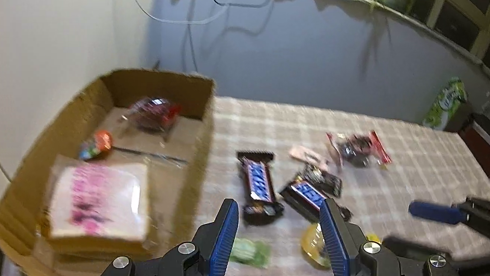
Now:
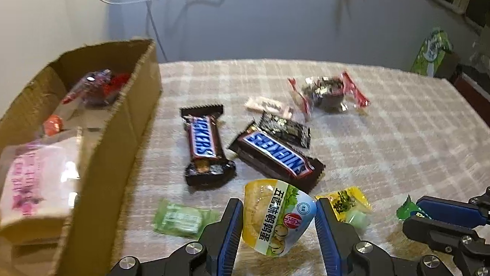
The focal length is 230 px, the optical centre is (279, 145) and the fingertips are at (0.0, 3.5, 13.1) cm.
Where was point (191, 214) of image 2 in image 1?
[247, 245]
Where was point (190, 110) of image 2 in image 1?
[245, 154]
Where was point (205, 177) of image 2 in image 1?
[259, 216]
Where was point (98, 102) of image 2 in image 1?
[151, 127]
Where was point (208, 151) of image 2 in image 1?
[264, 195]
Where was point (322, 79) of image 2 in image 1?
[354, 137]
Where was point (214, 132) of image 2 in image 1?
[268, 178]
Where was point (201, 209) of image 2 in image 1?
[255, 241]
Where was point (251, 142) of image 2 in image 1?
[298, 191]
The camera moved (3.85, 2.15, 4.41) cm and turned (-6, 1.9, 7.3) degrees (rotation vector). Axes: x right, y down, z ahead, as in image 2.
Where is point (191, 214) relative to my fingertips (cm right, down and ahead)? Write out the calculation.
In image 1: (247, 245)
Lens distortion: too large to triangulate
Depth by eye ≈ 15.0 cm
Right of the camera ≈ -6.3 cm
Down from the camera ≈ 4.9 cm
From the fingertips = (right, down, depth) - fingertips = (-6.3, 4.9, 15.0) - (0.0, 3.5, 13.1) = (-6.3, 1.4, 1.9) cm
If I closed now, would that point be between the fingertips? no
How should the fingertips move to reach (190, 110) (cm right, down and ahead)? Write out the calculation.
In image 1: (245, 154)
Lens distortion: too large to triangulate
Depth by eye ≈ 20.3 cm
Right of the camera ≈ -8.4 cm
Down from the camera ≈ -3.3 cm
From the fingertips = (right, down, depth) - fingertips = (-8.4, -3.3, 20.3) - (0.0, 3.5, 13.1) = (-8.4, -6.8, 7.2) cm
If I closed now, would that point be between the fingertips? no
